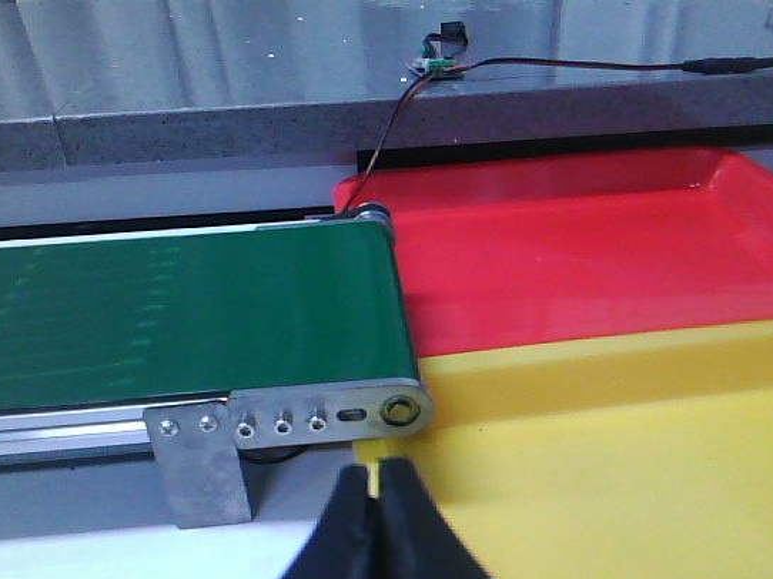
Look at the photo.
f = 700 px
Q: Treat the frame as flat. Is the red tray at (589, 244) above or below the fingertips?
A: above
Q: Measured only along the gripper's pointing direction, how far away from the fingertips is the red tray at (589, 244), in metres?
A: 0.407 metres
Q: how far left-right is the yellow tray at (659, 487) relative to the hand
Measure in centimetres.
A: 12.4 centimetres to the right
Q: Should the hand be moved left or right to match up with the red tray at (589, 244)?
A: right
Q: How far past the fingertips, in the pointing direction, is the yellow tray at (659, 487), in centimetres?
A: 17.3 centimetres
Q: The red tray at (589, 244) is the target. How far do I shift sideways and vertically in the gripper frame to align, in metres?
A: 0.154 metres to the right, 0.054 metres down
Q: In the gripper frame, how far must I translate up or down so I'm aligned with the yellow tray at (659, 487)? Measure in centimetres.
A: 10.7 centimetres down
